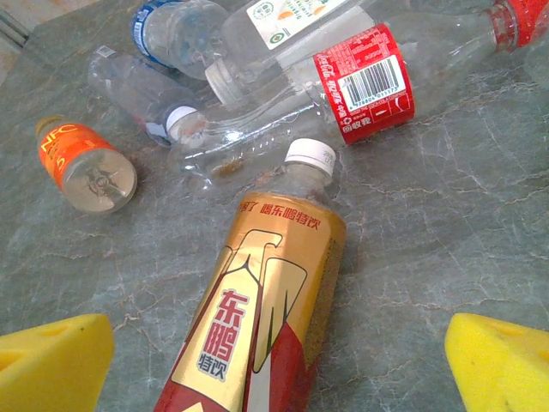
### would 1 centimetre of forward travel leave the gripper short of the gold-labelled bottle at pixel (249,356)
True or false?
True.

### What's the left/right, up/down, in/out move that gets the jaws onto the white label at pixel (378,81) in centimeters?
5.6 to the right; 5.2 up; 13.0 forward

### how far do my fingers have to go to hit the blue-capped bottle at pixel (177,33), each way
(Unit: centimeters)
8.3 to the left; 7.8 up; 23.9 forward

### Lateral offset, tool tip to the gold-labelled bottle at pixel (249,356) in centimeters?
1.3 to the left

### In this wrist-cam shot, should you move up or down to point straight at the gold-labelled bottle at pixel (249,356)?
down

